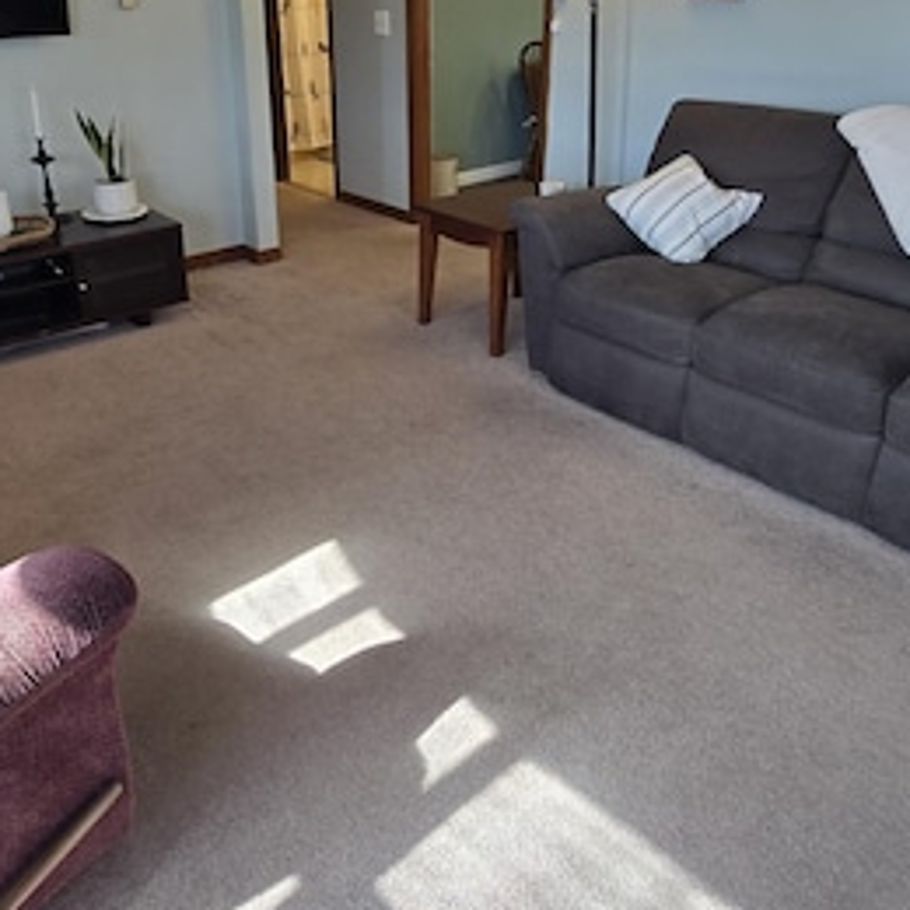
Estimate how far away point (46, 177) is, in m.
4.031
